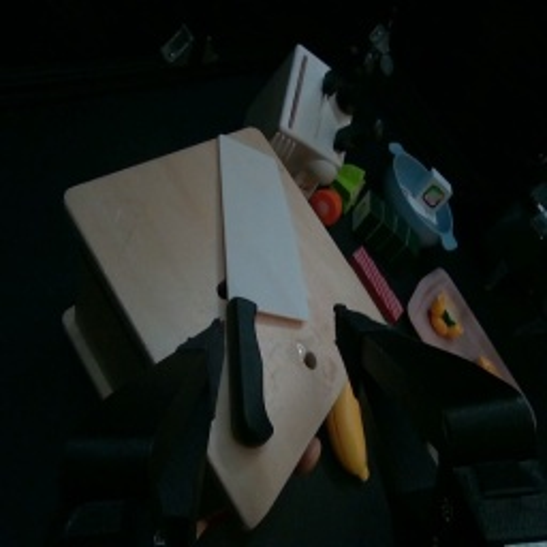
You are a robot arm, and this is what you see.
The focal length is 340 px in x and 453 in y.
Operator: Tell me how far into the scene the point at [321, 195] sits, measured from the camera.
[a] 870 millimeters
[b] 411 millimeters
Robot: [b]
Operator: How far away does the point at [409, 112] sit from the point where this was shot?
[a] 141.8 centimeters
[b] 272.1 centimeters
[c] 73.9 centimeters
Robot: [c]
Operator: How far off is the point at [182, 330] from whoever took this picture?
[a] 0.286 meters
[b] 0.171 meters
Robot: [b]
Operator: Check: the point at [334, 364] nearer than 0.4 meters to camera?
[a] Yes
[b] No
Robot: [a]
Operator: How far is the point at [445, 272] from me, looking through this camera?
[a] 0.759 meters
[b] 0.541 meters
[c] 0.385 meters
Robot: [b]
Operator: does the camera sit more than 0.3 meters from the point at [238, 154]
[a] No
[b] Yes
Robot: [a]
